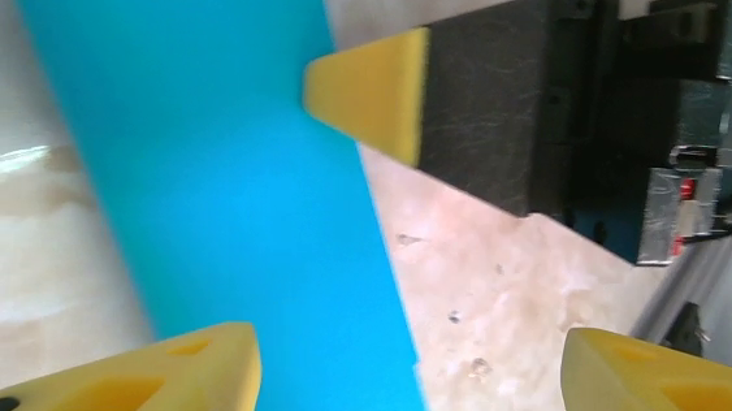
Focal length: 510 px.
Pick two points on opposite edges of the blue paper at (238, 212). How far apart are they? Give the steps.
Actual span ≈ 9.5 cm
Endpoints: (119, 243), (364, 180)
Span in the image = √((364 - 119)² + (243 - 180)²) = 253 px
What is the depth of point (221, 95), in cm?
17.0
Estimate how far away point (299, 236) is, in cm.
19.5
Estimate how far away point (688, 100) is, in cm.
10.2
